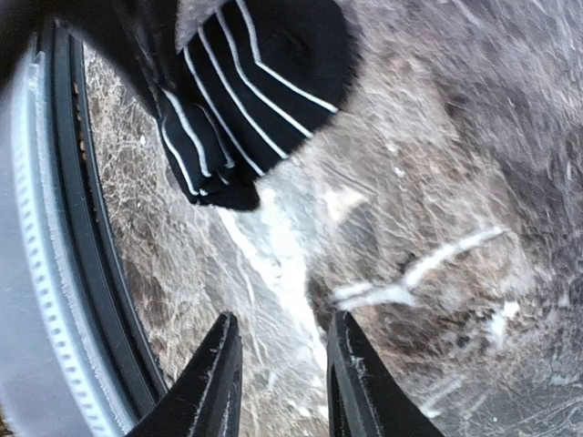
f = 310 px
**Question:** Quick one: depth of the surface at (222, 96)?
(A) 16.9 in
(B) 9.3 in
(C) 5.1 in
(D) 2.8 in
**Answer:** C

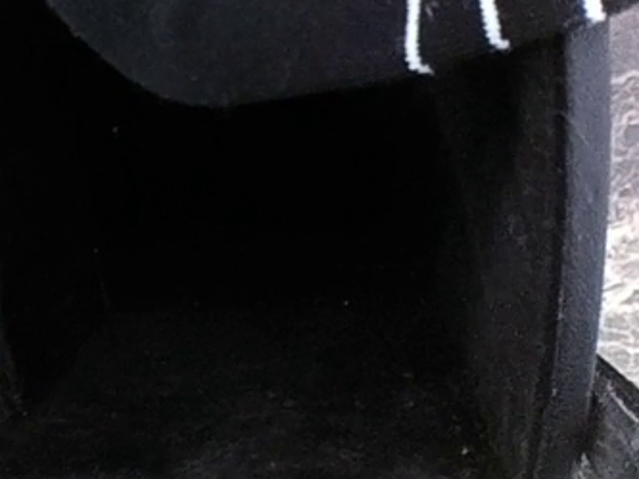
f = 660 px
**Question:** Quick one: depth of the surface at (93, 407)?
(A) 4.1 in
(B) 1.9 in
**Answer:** A

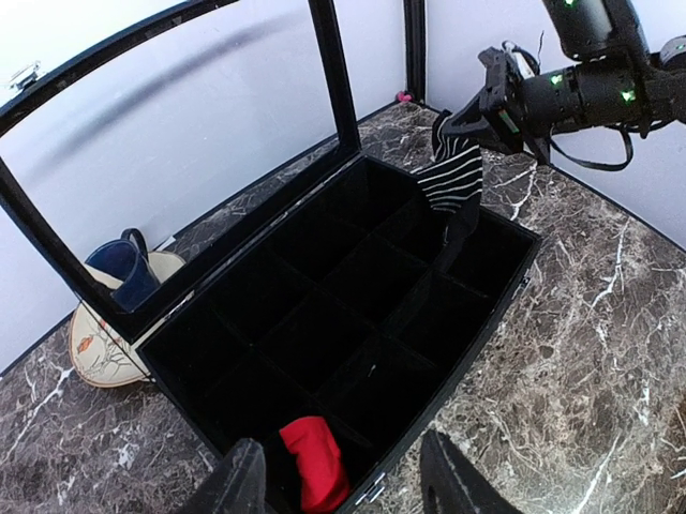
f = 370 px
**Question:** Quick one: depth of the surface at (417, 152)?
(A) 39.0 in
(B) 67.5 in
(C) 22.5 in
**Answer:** C

